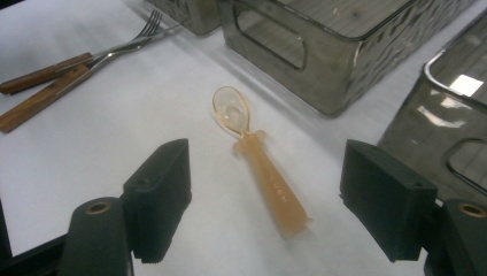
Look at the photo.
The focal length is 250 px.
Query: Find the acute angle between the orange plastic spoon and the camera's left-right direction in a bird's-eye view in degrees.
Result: Approx. 69°
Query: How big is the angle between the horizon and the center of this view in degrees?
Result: Approx. 57°
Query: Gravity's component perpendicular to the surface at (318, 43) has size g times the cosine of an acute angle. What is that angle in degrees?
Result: Approx. 90°
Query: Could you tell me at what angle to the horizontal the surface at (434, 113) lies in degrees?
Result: Approx. 89°
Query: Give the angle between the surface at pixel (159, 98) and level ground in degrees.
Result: Approx. 0°
